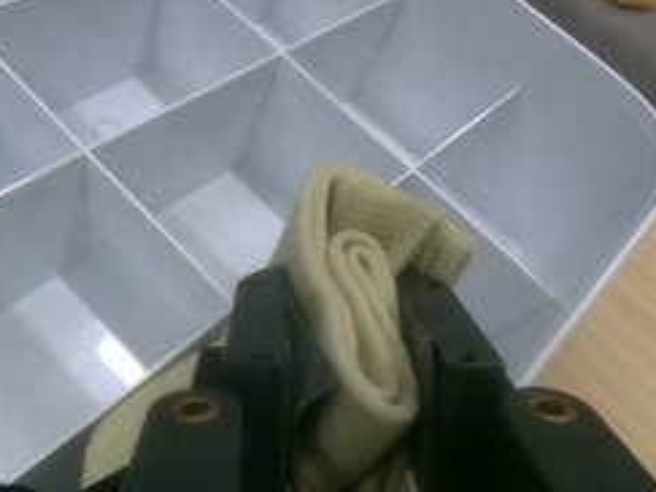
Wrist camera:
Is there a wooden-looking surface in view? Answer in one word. Yes
Any idea how far the rolled pale yellow-green cloth @ (360, 287) is from the surface at (611, 179)? Report lengths in m. Leave out the unit. 0.162
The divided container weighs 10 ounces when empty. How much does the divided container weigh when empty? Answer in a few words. 10 ounces
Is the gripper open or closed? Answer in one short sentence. The gripper is closed on a folded cloth.
Would you say the surface at (611, 179) sits under 0.53 m away from the camera? Yes or no? yes
what depth is the surface at (171, 93) at
Report lengths in m. Leave out the unit. 0.250
What depth does the camera see the rolled pale yellow-green cloth @ (360, 287) at? Report lengths in m. Leave out the unit. 0.092
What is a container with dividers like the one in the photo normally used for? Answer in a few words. Sorting and storing small items
